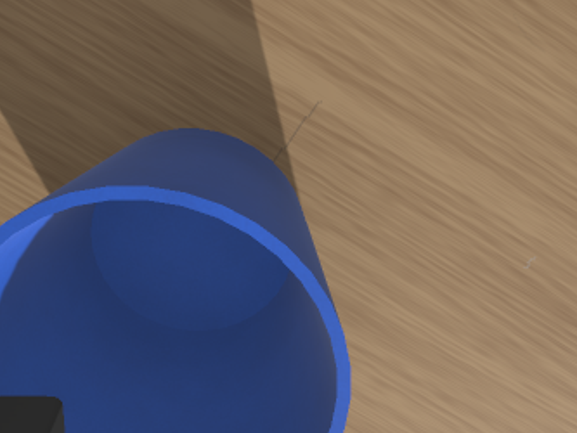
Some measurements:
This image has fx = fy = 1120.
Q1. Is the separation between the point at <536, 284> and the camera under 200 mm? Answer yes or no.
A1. No

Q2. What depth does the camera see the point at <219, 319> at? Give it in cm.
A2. 32.2 cm

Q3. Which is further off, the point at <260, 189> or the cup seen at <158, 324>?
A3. The cup seen at <158, 324>

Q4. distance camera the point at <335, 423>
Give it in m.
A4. 0.244 m

